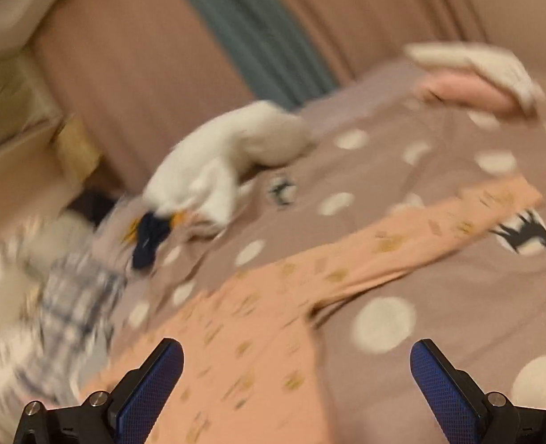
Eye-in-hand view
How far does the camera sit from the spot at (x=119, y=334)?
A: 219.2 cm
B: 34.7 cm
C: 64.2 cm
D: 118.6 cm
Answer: C
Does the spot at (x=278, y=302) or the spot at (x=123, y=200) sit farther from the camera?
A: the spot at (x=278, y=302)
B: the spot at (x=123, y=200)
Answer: B
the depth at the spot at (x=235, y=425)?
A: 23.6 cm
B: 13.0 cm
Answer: A
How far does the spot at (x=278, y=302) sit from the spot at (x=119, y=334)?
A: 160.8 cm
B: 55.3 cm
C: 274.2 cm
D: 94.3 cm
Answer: B
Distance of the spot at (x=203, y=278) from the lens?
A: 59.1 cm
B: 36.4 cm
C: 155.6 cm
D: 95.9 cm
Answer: A
